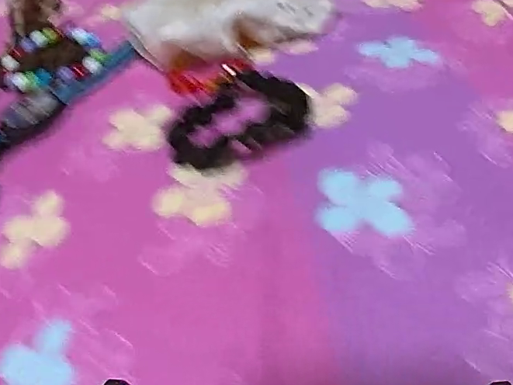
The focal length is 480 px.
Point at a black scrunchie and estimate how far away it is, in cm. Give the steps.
Pixel: (287, 116)
Endpoints: (169, 144), (304, 91)
Span in pixels = √((304 − 169)² + (144 − 91)²) = 145 px
Real span ≈ 6.9 cm
Depth = focal length × real span ÷ span in pixels = 480 × 6.9 ÷ 145 = 22.8 cm
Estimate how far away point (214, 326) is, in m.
0.167
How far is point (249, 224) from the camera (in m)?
0.193
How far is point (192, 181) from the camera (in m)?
0.211
